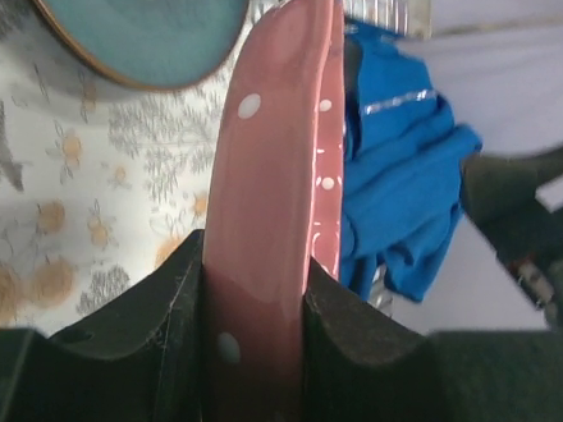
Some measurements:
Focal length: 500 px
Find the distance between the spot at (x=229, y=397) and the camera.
10.5 cm

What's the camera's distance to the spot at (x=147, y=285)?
9.9 cm

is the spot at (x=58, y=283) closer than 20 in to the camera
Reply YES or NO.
YES

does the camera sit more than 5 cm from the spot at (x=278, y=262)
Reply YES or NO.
YES

